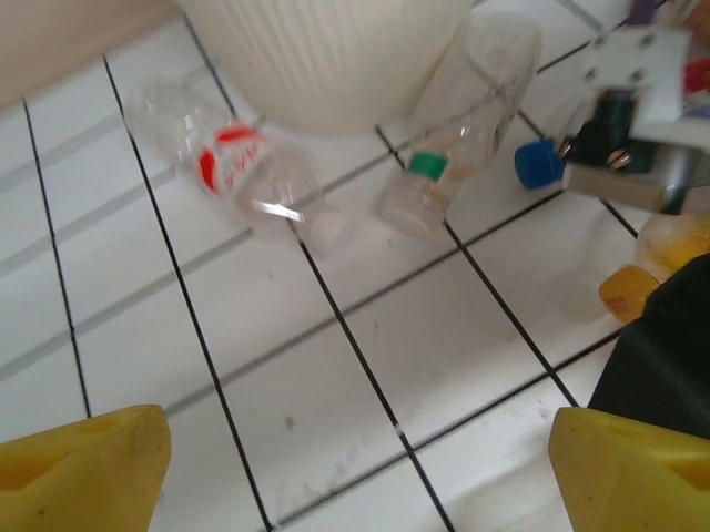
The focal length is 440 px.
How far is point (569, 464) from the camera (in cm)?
8.6
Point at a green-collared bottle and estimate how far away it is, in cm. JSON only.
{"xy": [445, 133], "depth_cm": 30.4}
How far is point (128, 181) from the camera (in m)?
0.404
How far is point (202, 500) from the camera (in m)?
0.283
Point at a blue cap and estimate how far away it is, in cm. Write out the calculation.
Location: (540, 164)
Edges: (531, 142), (546, 186)
Apparent size = √((546 − 531)² + (186 − 142)²) = 46 px
Actual size ≈ 3.0 cm
Distance = focal length × actual size / apparent size = 440 × 3.0 / 46 = 28.7 cm
